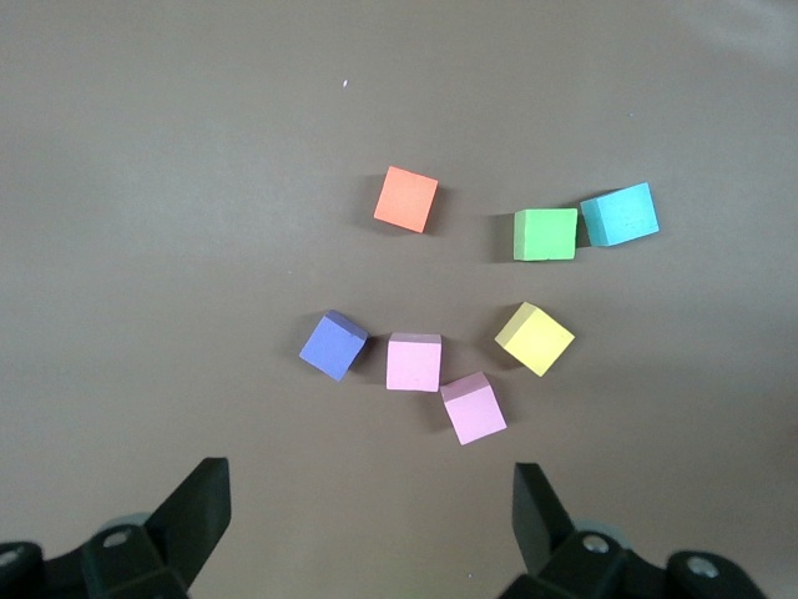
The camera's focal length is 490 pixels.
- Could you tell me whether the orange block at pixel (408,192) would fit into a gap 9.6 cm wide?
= yes
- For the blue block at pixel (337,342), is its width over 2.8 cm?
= yes
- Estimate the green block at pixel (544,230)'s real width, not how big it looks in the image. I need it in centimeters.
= 7.1
